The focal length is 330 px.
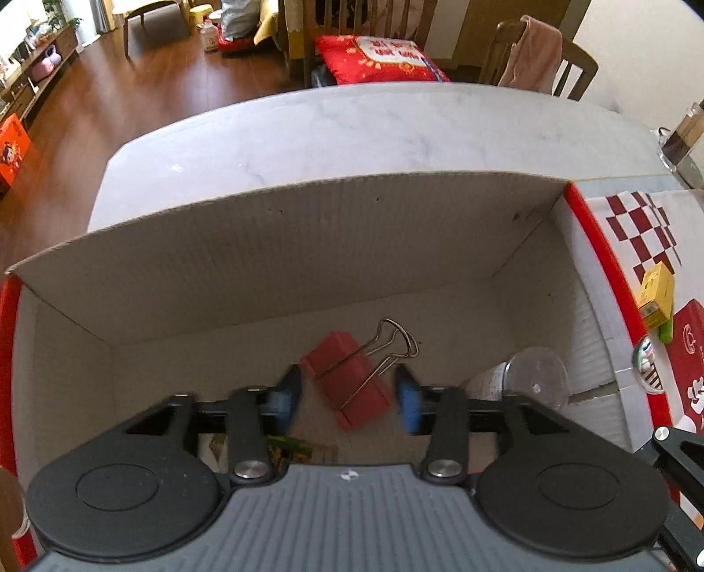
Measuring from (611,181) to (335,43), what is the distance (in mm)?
841

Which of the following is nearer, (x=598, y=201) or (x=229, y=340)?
(x=229, y=340)

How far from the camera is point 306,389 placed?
186 mm

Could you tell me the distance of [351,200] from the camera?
0.127m

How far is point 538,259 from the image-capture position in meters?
0.172

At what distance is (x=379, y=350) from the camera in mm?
200

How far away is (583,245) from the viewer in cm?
13.3

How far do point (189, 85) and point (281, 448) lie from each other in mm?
2141

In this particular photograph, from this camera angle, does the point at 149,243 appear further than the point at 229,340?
No

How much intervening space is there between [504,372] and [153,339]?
202 millimetres

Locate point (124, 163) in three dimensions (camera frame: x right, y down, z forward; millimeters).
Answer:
(-225, -131, 257)

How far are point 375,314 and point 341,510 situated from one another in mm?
162

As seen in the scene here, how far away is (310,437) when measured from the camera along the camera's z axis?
17.4cm

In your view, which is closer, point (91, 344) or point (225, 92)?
point (91, 344)

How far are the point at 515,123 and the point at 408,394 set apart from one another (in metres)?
0.385

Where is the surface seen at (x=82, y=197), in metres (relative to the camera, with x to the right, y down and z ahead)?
(-1.255, -0.452, 1.134)

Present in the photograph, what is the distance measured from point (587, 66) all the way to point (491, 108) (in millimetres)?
832

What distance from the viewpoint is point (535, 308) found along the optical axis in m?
0.180

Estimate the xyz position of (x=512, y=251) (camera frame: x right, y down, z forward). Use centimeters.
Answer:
(10.5, -2.7, 19.1)

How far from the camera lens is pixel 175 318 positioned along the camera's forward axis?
16.9cm

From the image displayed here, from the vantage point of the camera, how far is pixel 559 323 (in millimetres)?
160

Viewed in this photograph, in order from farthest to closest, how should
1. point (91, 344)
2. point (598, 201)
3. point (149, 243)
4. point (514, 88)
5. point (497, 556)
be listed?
point (514, 88) > point (598, 201) > point (91, 344) > point (149, 243) > point (497, 556)

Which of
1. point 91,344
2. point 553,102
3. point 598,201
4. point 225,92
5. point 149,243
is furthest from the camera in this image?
point 225,92
